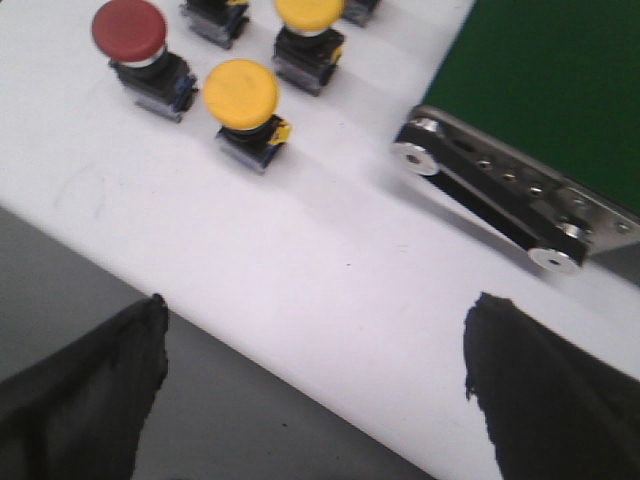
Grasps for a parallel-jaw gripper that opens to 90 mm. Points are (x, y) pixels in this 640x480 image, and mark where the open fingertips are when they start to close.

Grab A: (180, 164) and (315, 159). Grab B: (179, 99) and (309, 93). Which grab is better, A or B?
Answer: B

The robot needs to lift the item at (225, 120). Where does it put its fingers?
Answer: [[193, 128], [298, 106]]

